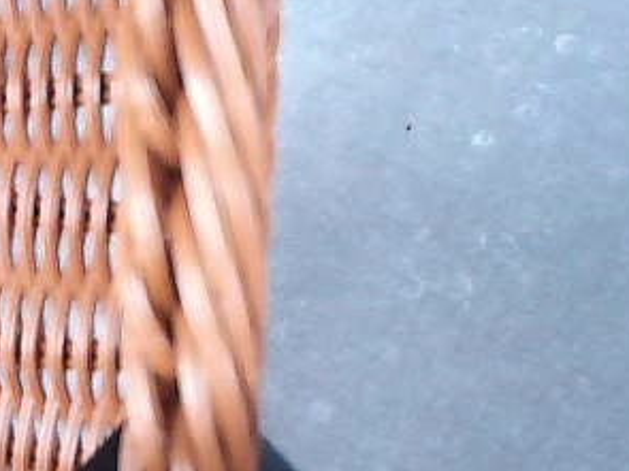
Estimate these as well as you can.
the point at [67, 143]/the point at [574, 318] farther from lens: the point at [574, 318]
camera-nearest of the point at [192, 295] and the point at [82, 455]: the point at [192, 295]
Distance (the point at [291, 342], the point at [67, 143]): 31.5 cm
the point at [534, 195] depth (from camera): 53.2 cm
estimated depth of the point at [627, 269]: 51.4 cm
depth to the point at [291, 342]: 48.5 cm
